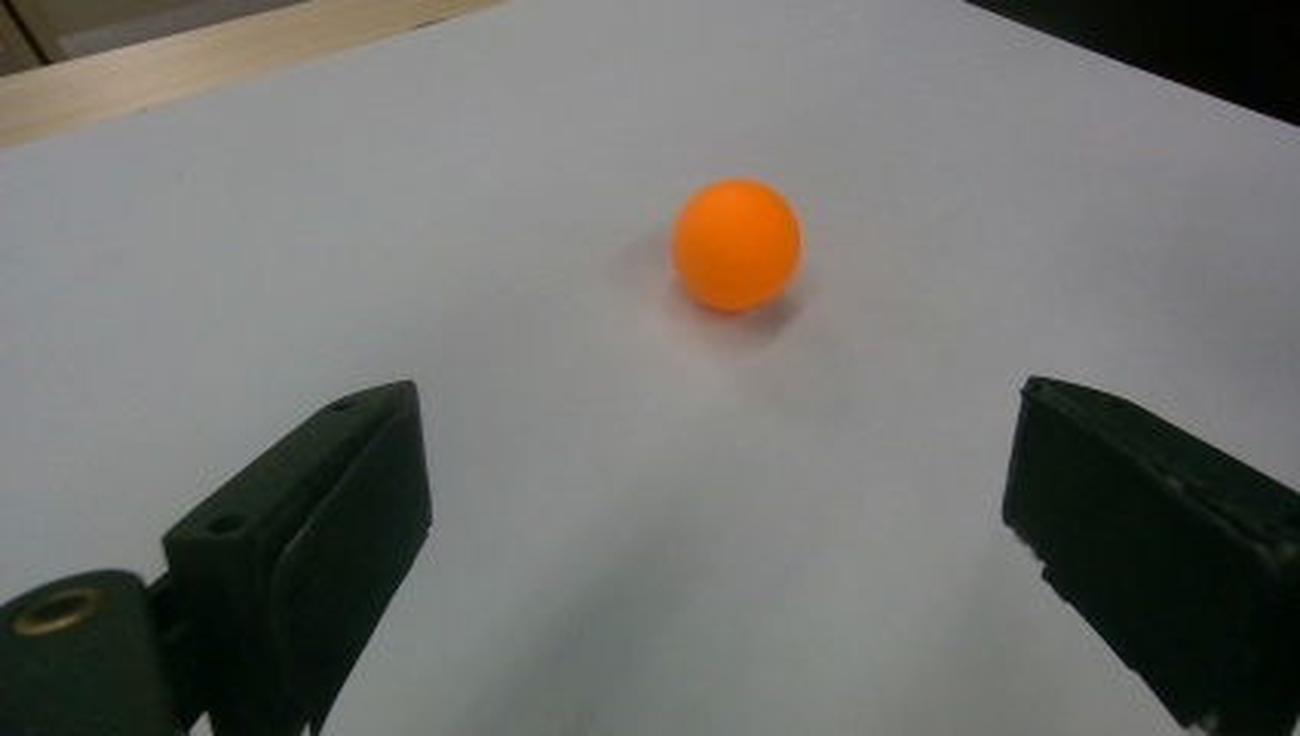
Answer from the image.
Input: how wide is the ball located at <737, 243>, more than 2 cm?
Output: Yes.
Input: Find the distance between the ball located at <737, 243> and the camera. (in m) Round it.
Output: 0.19
